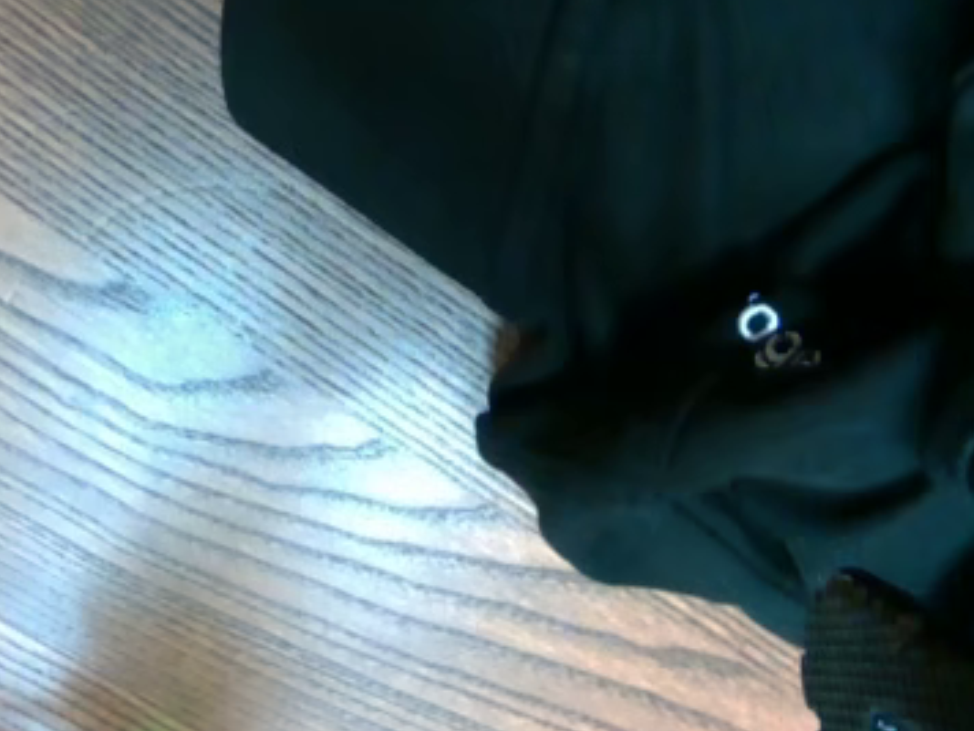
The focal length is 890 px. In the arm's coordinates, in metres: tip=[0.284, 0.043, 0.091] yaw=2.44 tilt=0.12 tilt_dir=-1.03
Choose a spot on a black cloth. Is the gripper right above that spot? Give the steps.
Black cloth: at (805, 50)
Spot straight below the gripper: (440, 268)
Error right in the image ~ 0.060 m
Error up in the image ~ 0.047 m
Image right, in the arm's axes = (cos(yaw), sin(yaw)) = (cos(2.44), sin(2.44)) = (-0.764, 0.645)
Image up, in the arm's axes = (-sin(yaw), cos(yaw)) = (-0.645, -0.764)
Move = error right * image right + error up * image up = 0.060 * (-0.764, 0.645) + 0.047 * (-0.645, -0.764) = (-0.076, 0.003) m
New position = tip + move = (0.284, 0.043) + (-0.076, 0.003) = (0.208, 0.046) m
Length of the move = sqrt((-0.076)**2 + 0.003**2) = 0.076 m
Lined up (within 0.02 m)? 0.076 >= 0.02, so no
